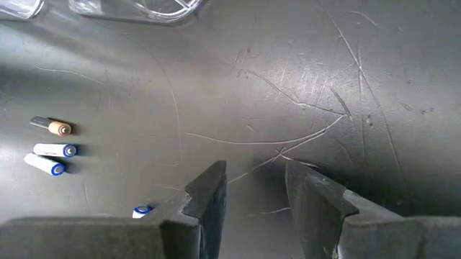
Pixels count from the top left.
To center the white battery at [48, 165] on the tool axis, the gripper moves 161 millimeters to the left and 37 millimeters down.
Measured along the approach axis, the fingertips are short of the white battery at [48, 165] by 71 millimeters.
